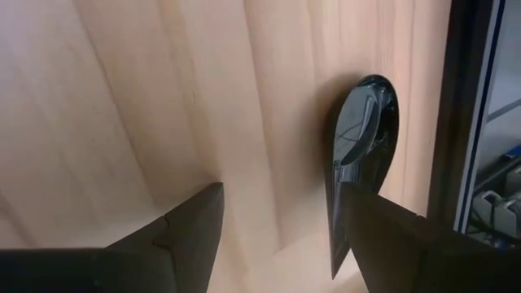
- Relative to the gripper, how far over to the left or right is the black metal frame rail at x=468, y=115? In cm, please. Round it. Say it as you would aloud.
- Twelve centimetres right
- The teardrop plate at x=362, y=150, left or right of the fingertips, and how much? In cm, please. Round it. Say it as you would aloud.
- Four centimetres right
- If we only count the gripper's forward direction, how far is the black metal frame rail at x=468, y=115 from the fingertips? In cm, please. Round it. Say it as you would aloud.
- Seven centimetres
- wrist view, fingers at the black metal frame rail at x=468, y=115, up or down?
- Up
